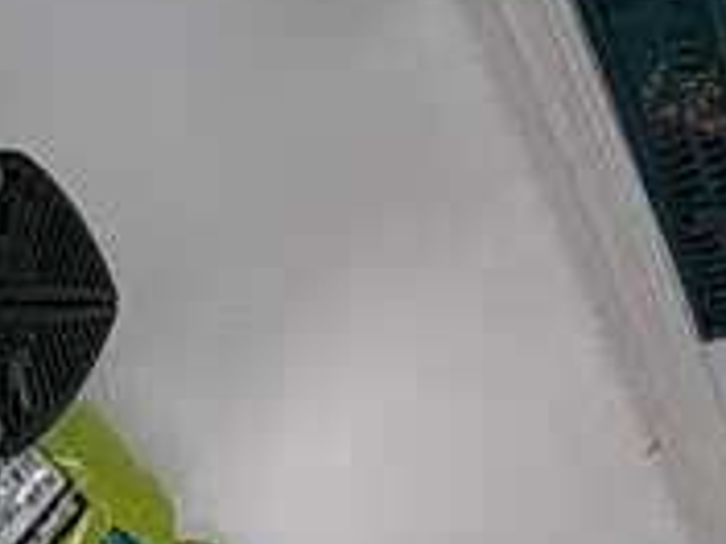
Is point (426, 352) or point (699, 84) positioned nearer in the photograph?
point (426, 352)

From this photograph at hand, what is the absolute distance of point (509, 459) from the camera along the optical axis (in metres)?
0.40

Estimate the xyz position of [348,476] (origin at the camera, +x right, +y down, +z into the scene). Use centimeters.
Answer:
(-0.5, 7.6, 33.1)

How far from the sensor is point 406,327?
0.36m

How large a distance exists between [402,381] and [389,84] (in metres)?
0.12

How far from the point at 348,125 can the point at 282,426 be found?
0.11 meters

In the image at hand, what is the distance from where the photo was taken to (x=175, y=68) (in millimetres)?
284

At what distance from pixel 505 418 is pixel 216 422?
159 mm

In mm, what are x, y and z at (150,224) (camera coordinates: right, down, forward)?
(-65, -14, 275)

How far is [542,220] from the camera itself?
0.43 metres

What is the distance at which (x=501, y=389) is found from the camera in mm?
400

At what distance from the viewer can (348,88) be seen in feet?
1.11

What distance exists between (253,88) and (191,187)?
4.4 cm

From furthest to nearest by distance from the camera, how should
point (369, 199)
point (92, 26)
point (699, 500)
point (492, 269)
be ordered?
point (699, 500) → point (492, 269) → point (369, 199) → point (92, 26)

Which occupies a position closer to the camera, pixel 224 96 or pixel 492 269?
pixel 224 96

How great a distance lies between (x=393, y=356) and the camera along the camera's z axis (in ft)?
1.15

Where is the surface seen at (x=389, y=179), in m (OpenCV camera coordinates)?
(0.011, -0.036, 0.352)

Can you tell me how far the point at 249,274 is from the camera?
301mm

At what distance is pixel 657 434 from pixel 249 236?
0.985 feet

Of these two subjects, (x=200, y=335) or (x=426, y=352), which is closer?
(x=200, y=335)

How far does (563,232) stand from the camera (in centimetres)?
43.6

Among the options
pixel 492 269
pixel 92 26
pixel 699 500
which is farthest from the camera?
pixel 699 500

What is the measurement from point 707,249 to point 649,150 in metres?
0.07
